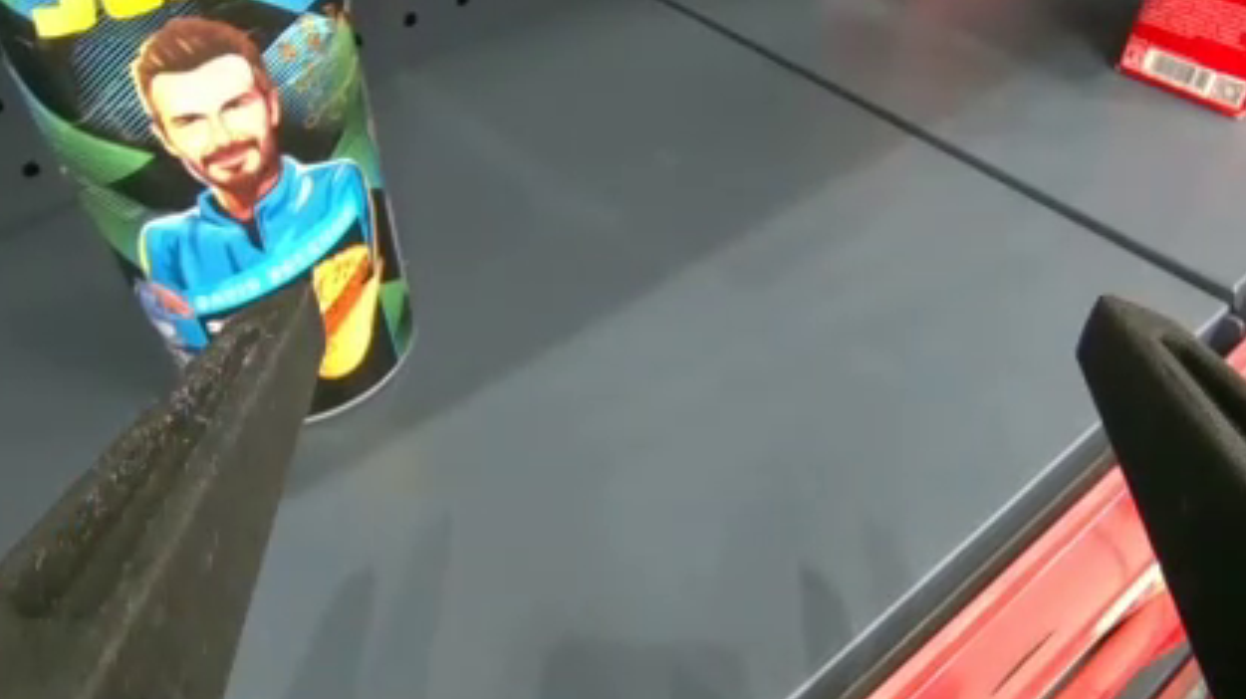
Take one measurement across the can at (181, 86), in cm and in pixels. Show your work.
Physical size ≈ 7.6 cm
Edges: (57, 151), (349, 0)
Size in pixels = √((349 - 57)² + (151 - 0)²) = 329 px
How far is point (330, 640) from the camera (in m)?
0.242
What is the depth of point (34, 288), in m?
0.342
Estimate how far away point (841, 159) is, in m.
0.364
